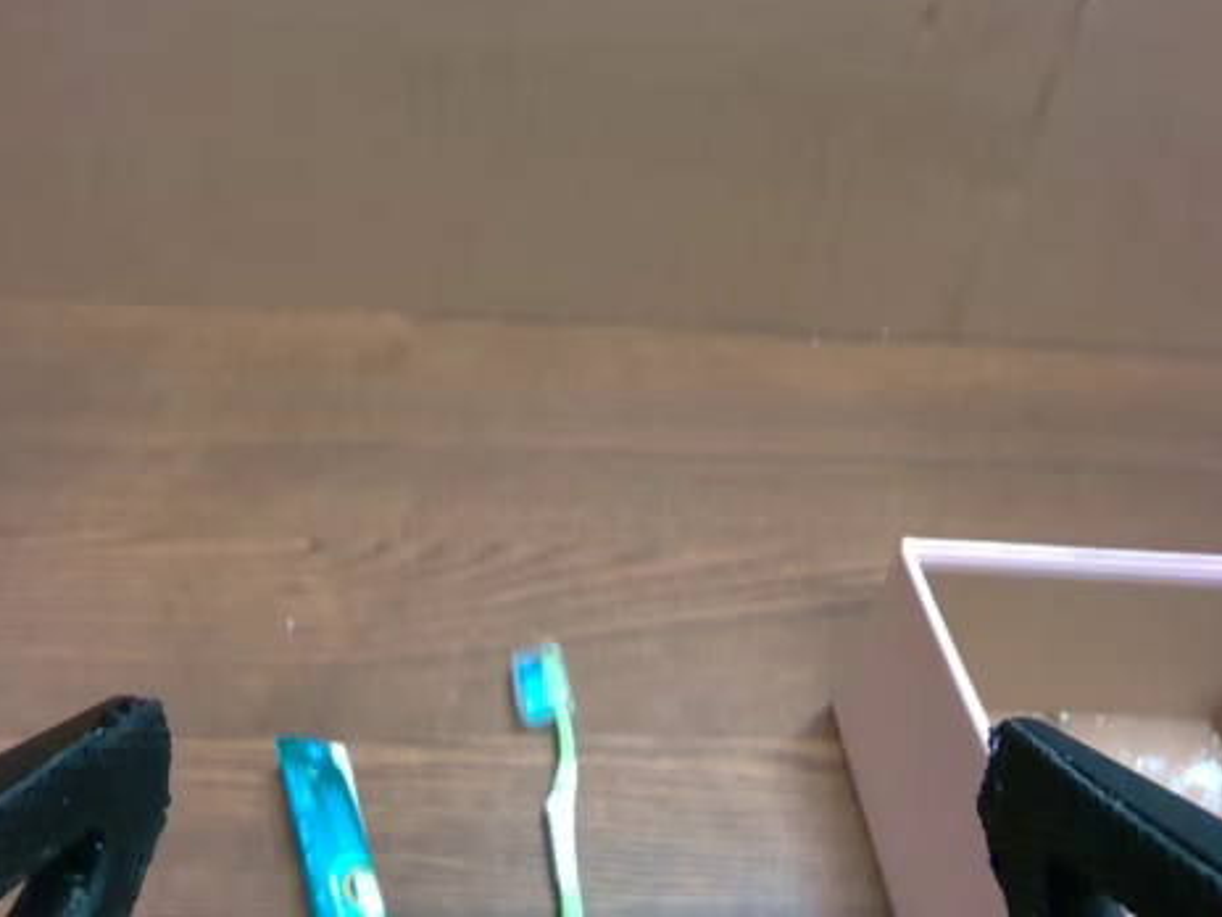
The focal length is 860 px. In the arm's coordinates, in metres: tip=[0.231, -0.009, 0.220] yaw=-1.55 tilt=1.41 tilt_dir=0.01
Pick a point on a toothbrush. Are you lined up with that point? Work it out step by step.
Toothbrush: pixel (535, 662)
Going straight down, the gripper lands: below the picture
Error right in the picture ≈ 0.006 m
Error up in the picture ≈ 0.196 m
Picture right, in the arm's axes = (cos(yaw), sin(yaw)) = (cos(-1.55), sin(-1.55)) = (0.021, -1.000)
Picture up, in the arm's axes = (-sin(yaw), cos(yaw)) = (1.000, 0.021)
Move = error right × picture right + error up × picture up = 0.006 × (0.021, -1.000) + 0.196 × (1.000, 0.021) = (0.196, -0.002) m
Target = tip + move = (0.231, -0.009) + (0.196, -0.002) = (0.427, -0.011) m
Distance to move = √(0.196² + (-0.002)²) = 0.196 m
Lined up (within 0.02 m)? 0.196 ≥ 0.02, so no
